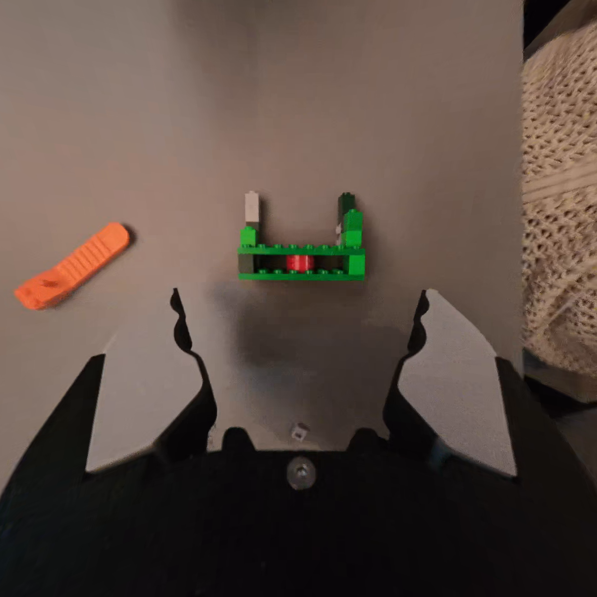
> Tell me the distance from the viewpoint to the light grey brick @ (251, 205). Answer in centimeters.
14.5 cm.
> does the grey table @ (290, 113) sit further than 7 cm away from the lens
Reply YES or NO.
YES.
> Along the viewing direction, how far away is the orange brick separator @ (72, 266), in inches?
5.9 in.
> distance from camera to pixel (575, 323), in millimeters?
211 mm.
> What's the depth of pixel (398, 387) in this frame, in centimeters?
7.1 cm.
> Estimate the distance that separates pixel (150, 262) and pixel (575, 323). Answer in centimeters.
33.2 cm.
